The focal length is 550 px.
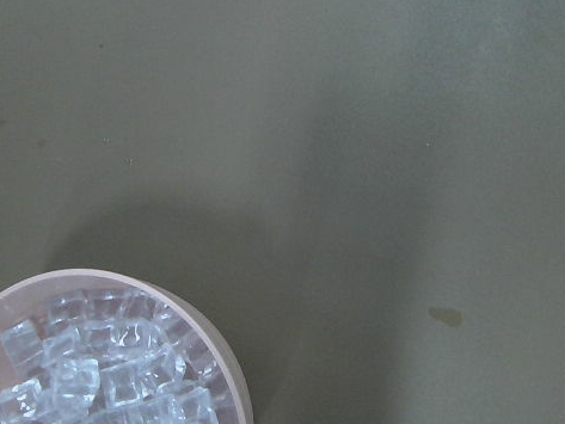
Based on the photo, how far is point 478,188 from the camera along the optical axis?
365 mm

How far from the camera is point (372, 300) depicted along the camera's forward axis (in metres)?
0.378

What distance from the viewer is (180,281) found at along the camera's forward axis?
1.341 feet

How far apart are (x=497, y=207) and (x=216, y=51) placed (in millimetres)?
229

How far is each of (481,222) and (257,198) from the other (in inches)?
6.14

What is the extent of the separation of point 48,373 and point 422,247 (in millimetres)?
255

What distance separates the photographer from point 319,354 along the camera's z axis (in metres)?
0.384

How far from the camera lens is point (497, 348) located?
358 millimetres

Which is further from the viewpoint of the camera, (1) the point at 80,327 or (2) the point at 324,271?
(2) the point at 324,271

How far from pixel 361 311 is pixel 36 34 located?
1.095ft

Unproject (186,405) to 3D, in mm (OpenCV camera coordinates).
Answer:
(-58, 117, 339)

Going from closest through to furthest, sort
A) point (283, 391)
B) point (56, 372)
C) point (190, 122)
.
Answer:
point (56, 372), point (283, 391), point (190, 122)

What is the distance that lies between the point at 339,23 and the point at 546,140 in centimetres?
16.3

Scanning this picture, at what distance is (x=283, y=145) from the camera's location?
397 mm

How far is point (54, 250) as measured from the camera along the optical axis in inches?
17.04

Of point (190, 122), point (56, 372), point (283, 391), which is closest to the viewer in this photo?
point (56, 372)

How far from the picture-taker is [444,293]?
0.367 meters

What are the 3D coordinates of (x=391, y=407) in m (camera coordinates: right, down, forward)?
(0.073, 0.132, 0.371)

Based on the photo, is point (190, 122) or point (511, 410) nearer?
point (511, 410)

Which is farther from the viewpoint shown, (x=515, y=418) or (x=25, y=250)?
(x=25, y=250)

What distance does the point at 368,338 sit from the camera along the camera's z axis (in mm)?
377

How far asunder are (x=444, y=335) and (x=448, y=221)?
2.98 inches

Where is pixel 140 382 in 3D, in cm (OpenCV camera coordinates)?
(-8.7, 10.5, 34.6)
